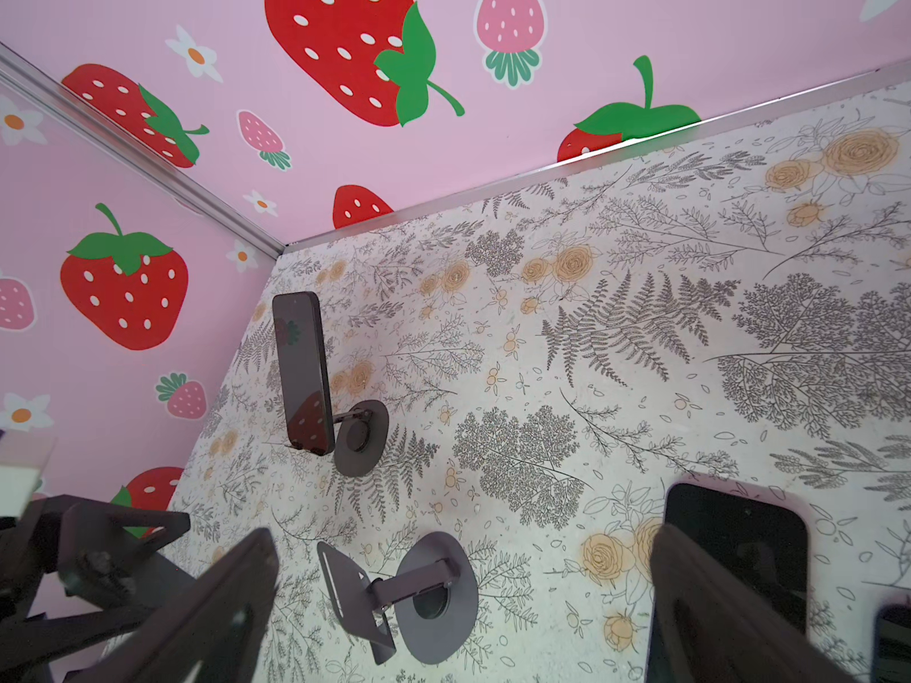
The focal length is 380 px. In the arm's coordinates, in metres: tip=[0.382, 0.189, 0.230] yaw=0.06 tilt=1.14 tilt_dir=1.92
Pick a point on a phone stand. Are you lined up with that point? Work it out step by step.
Phone stand: at (437, 617)
Where the gripper would land, going straight down: (641, 589)
Gap right in the image ≈ -0.162 m
Gap up in the image ≈ -0.016 m
Image right, in the arm's axes = (cos(yaw), sin(yaw)) = (cos(0.06), sin(0.06)) = (0.998, 0.060)
Image up, in the arm's axes = (-sin(yaw), cos(yaw)) = (-0.060, 0.998)
Move = gap right · image right + gap up · image up = -0.162 · (0.998, 0.060) + (-0.016) · (-0.060, 0.998) = (-0.161, -0.026) m
New position = tip + move = (0.382, 0.189) + (-0.161, -0.026) = (0.221, 0.163) m
Distance to move = √((-0.161)² + (-0.026)²) = 0.163 m
Lined up (within 0.02 m)? 0.163 ≥ 0.02, so no
